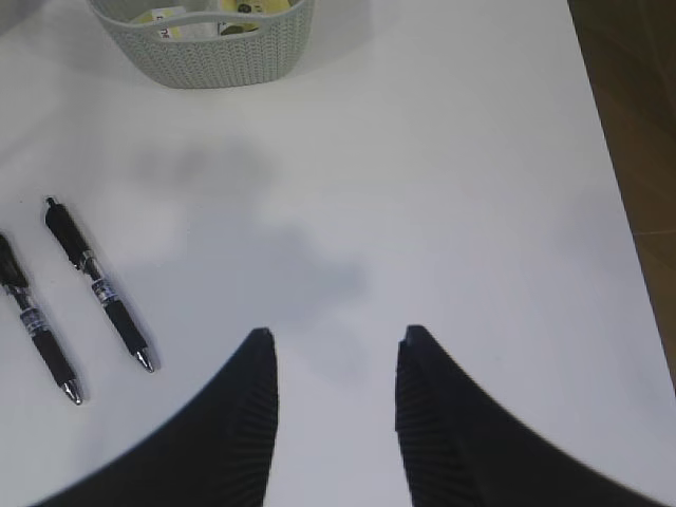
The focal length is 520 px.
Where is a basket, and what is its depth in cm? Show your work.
Location: (202, 63)
Edges: (117, 44), (305, 44)
Apparent size = 305 - 117 = 188 px
Actual size ~ 12.9 cm
Distance from the camera = focal length * actual size / apparent size = 520 * 12.9 / 188 = 35.7 cm
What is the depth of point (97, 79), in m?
0.413
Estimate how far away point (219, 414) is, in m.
0.080
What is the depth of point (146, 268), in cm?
37.0
